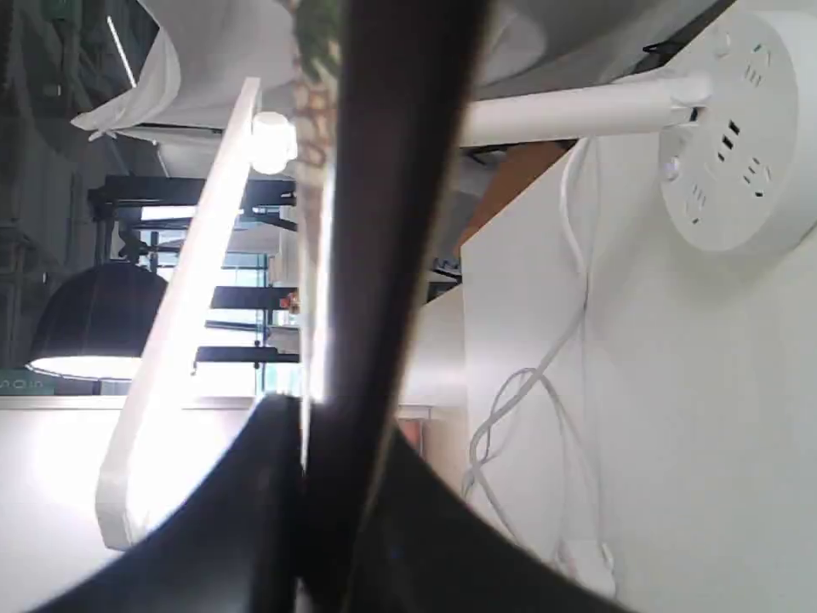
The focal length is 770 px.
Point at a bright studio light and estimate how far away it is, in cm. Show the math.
Pixel: (273, 146)
Endpoints: (274, 112), (274, 174)
Size in pixels = 174 - 112 = 62 px
Real size ≈ 3.3 cm
Depth = focal length × real size / size in pixels = 770 × 3.3 / 62 = 41.0 cm
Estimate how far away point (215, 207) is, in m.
0.367
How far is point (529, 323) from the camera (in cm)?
87.2
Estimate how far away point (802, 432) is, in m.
0.439
